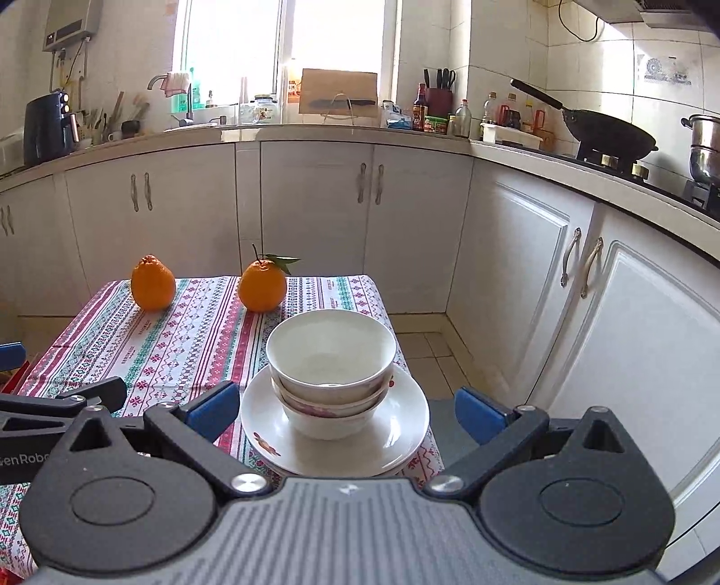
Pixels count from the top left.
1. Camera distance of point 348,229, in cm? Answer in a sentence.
Point 348,229 sits 119.5 cm from the camera.
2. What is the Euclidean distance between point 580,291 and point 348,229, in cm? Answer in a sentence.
The distance of point 580,291 from point 348,229 is about 81.1 cm.
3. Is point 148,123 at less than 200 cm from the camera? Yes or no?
Yes
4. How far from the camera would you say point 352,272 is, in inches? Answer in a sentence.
From where the picture was taken, point 352,272 is about 50.7 in away.
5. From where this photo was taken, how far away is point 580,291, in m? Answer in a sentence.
The distance from the camera to point 580,291 is 0.629 m.
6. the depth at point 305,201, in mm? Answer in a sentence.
Looking through the camera, point 305,201 is about 1122 mm away.
